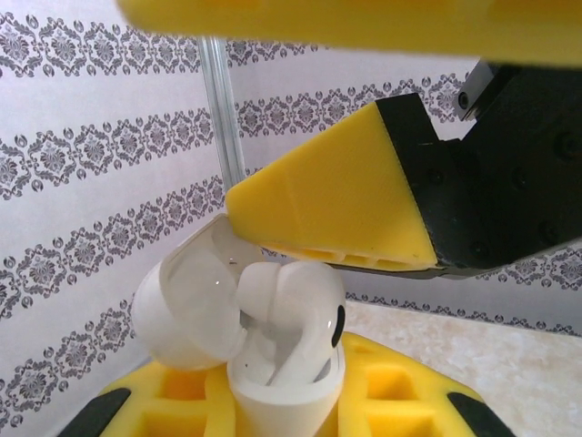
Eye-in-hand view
**Question:** In the camera view, does sliding the seated white earbud near column 296, row 296 away from the lid mean moving it left or right?
a) right b) left
**Answer:** a

**Question:** To keep the lid from colliding with the seated white earbud near column 296, row 296, which sideways direction in the image should it not be moved, left or right?
a) left b) right
**Answer:** b

